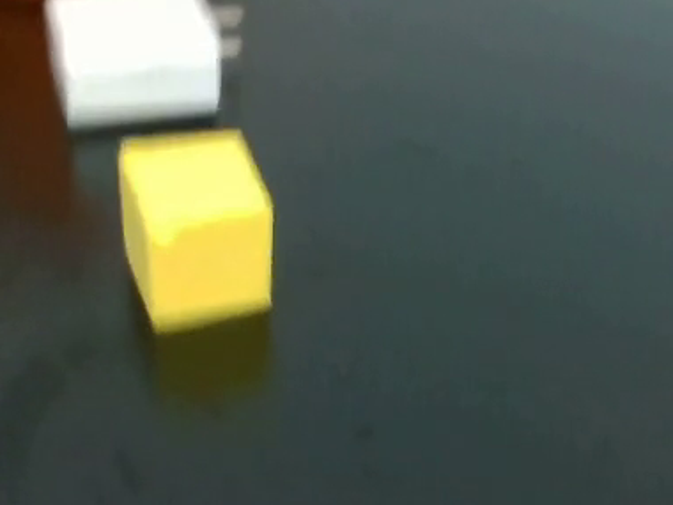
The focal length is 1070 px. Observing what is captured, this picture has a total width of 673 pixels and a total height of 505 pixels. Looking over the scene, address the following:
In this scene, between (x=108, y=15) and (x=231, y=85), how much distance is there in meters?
0.053

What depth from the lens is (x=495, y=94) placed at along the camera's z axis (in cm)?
44.4

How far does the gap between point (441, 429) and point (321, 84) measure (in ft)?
0.597

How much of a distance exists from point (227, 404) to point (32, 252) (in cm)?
8.5

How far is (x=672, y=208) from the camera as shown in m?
0.395

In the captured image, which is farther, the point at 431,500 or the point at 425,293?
the point at 425,293

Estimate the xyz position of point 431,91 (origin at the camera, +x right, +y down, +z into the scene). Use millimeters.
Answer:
(39, -66, 440)

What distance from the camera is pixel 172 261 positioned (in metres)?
0.307

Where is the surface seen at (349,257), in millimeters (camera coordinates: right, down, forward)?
(4, 2, 352)

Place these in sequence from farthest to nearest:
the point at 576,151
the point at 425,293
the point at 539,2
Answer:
the point at 539,2
the point at 576,151
the point at 425,293

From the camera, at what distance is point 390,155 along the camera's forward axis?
0.400 meters

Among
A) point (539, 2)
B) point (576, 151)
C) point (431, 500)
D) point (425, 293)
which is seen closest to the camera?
point (431, 500)

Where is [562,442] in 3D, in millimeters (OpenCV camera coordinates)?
(64, 54, 299)

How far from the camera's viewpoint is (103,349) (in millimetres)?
309

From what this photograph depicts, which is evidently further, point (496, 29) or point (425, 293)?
point (496, 29)

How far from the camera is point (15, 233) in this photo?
0.343m

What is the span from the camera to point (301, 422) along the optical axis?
0.969ft

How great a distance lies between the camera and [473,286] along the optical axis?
1.140ft

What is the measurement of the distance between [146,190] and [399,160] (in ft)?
0.393

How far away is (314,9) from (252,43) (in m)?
0.045

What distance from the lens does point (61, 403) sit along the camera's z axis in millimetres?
293

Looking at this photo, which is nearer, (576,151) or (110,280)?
(110,280)

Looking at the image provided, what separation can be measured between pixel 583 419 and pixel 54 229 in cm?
17.4
